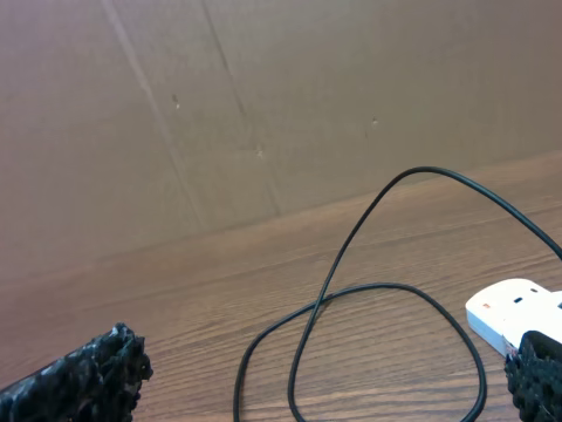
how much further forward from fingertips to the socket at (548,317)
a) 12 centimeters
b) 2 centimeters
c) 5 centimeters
a
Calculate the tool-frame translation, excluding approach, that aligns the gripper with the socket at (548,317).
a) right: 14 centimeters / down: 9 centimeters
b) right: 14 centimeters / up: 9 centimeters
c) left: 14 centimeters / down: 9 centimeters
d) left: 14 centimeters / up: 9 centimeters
a
